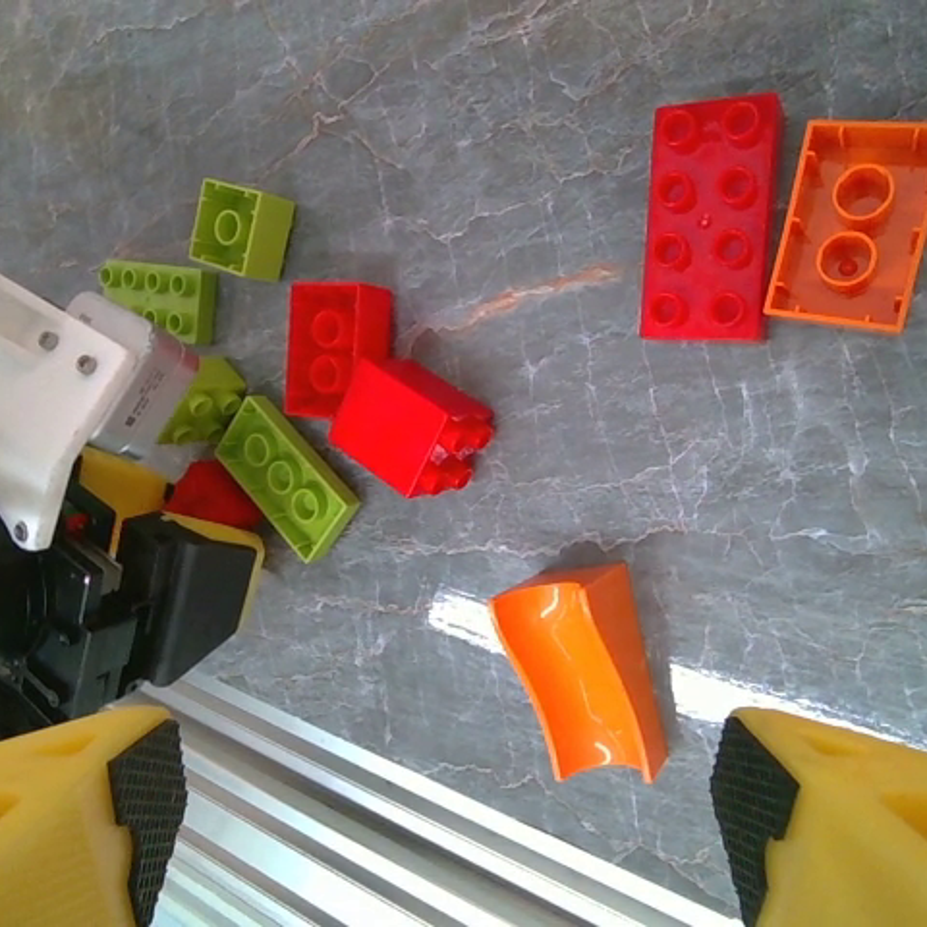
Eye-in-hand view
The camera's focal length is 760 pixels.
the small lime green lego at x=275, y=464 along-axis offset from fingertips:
196 mm
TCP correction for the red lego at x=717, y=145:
72 mm to the right, 60 mm up
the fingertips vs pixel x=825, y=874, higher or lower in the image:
Higher
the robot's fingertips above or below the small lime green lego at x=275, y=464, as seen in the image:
Below
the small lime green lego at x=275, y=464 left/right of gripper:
Left
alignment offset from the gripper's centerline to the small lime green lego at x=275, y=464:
67 mm to the left, 59 mm down
